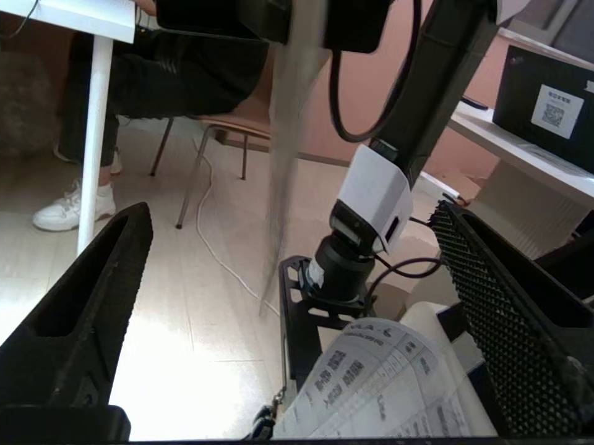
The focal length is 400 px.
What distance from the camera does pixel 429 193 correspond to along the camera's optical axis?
2.801 m

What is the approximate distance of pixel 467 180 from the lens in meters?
3.112

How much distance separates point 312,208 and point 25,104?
131.8 cm

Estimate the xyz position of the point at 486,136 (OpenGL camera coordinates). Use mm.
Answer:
(444, 204, -994)

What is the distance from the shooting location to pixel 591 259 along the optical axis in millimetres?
254

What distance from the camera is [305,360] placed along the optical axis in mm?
502

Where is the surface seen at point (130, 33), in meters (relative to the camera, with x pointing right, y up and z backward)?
(-0.354, 0.404, -0.822)

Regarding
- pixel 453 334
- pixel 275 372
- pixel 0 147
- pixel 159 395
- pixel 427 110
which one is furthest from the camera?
pixel 0 147

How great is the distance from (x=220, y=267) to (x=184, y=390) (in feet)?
1.647

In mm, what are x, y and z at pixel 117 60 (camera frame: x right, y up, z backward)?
(-525, 474, -1123)

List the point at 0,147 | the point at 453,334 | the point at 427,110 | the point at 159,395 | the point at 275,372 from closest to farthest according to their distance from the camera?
the point at 453,334
the point at 427,110
the point at 159,395
the point at 275,372
the point at 0,147

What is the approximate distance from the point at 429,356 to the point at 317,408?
0.175 m

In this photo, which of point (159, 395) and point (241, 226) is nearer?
point (159, 395)

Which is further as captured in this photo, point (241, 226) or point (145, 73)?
point (241, 226)

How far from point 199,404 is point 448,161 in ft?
8.437

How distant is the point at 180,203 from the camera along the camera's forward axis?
1625mm

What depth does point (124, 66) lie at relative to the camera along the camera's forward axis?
113.9 cm

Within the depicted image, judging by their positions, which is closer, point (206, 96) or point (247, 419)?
point (247, 419)

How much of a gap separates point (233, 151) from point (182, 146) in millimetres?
317

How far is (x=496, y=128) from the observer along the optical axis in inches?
44.65

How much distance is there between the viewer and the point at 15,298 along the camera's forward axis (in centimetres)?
99.2

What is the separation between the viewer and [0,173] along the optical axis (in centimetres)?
135.4

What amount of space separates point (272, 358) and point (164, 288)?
0.396 meters
